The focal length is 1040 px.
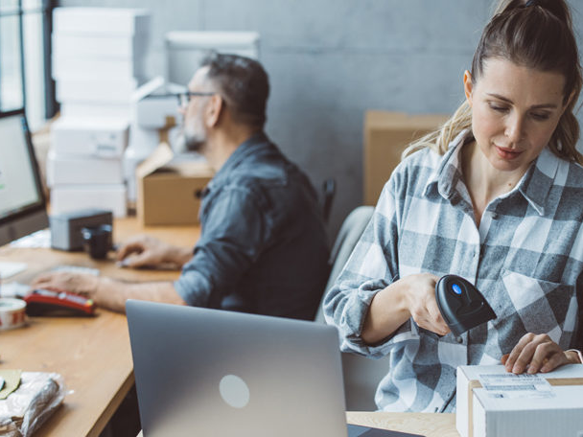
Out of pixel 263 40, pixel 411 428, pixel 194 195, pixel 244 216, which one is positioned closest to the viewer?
pixel 411 428

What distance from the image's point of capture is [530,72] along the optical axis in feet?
5.73

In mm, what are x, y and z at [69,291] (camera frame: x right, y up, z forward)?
(-591, -196, 2828)

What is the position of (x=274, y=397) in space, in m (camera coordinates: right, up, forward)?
(-0.02, -0.25, 1.47)

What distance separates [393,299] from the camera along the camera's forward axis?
1.75 metres

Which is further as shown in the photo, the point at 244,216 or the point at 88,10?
the point at 88,10

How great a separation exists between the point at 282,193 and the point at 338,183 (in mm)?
2210

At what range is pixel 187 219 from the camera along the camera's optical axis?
3.89 meters

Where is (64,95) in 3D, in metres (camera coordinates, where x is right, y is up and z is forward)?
(-0.94, 0.51, 4.40)

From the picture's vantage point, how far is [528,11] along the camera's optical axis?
1.80 m

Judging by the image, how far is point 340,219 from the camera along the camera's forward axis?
16.9 feet

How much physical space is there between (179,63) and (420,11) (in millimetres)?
1172

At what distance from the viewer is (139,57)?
454 centimetres

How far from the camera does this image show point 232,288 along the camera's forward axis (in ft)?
9.31

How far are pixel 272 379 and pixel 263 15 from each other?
146 inches

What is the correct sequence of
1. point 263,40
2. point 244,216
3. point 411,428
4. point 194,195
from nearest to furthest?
point 411,428, point 244,216, point 194,195, point 263,40

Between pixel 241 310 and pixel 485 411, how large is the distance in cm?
155

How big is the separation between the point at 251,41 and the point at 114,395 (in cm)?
263

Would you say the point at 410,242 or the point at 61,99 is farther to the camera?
the point at 61,99

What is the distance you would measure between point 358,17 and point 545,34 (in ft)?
10.7

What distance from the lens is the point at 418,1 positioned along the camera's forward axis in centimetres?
491

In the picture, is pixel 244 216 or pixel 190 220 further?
pixel 190 220

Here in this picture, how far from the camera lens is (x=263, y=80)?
10.2 ft
